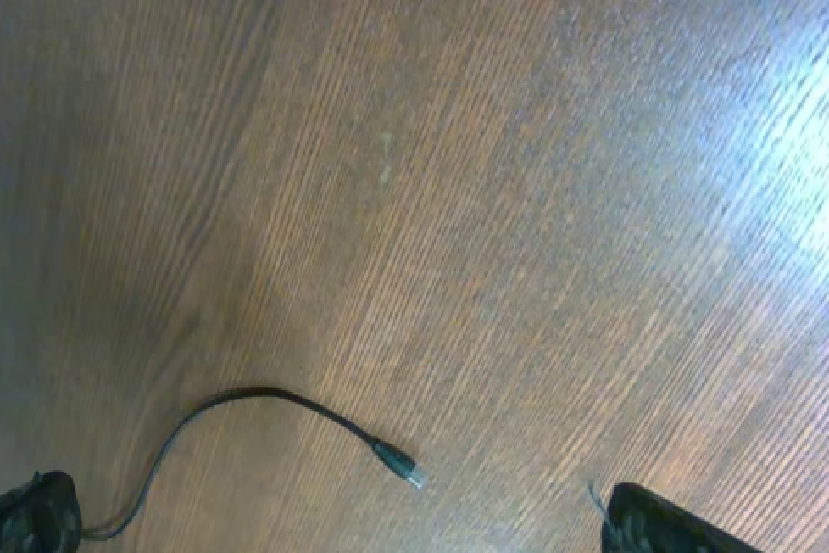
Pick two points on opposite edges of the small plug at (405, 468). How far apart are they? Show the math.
True span ≈ 3.1 cm
Edges: (378, 441), (422, 485)
Span in pixels = √((422 − 378)² + (485 − 441)²) = 62 px
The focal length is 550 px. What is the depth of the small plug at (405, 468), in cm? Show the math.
Distance from the camera = focal length × true span ÷ span in pixels = 550 × 3.1 ÷ 62 = 27.5 cm
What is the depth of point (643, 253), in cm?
21.6
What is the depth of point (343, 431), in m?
0.271
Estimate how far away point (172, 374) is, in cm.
28.7
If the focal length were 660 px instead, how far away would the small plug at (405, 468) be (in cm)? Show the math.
Distance from the camera = focal length × true span ÷ span in pixels = 660 × 3.1 ÷ 62 = 33.0 cm
